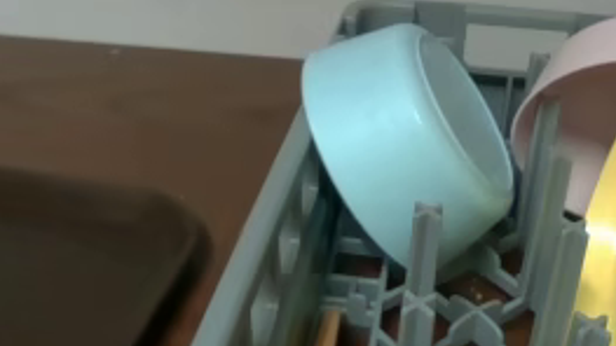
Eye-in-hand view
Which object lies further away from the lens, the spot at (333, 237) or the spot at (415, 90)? the spot at (333, 237)
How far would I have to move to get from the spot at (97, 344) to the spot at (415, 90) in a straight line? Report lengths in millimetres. 180 mm
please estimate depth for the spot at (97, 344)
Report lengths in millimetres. 343 mm
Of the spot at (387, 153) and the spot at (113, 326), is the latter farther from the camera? yes
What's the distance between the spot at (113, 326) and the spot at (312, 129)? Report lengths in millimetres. 135 mm
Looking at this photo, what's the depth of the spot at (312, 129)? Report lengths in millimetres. 305 mm
